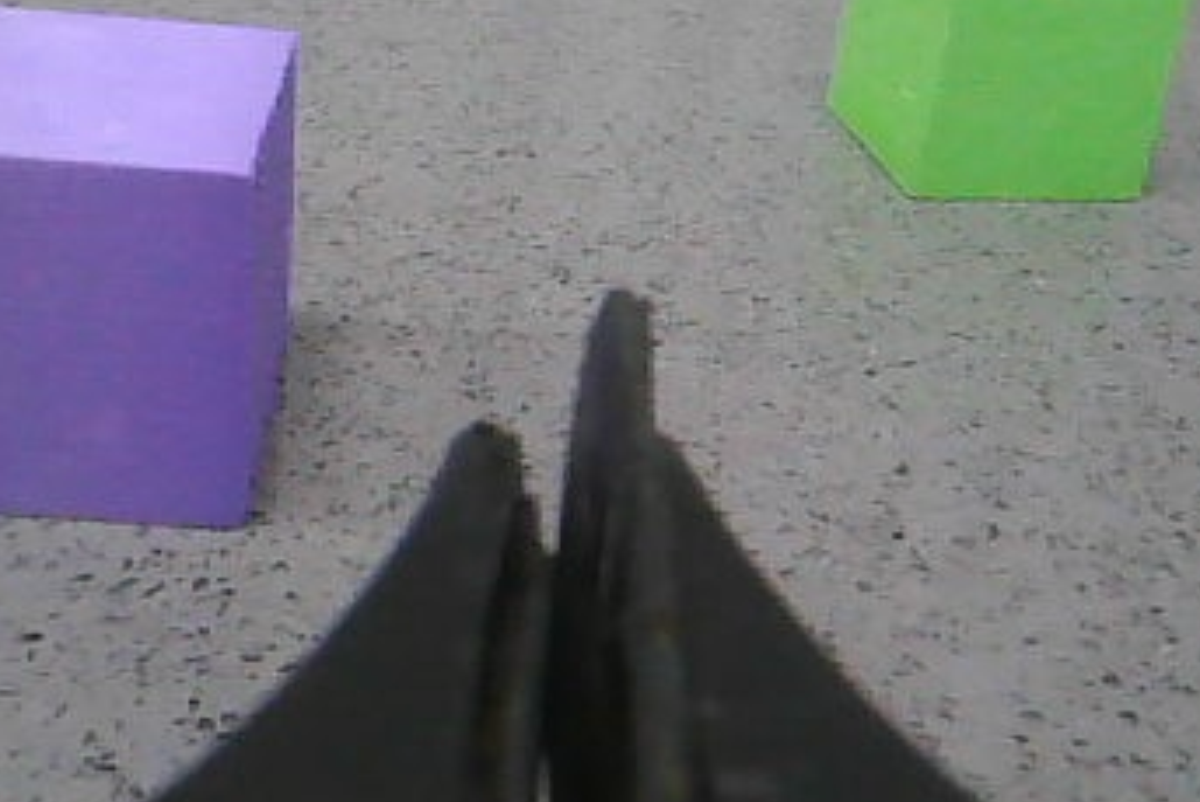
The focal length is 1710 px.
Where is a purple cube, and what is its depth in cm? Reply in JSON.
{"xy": [57, 190], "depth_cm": 23.8}
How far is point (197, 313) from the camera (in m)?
0.247
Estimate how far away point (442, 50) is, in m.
0.468
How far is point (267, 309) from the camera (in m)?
0.274
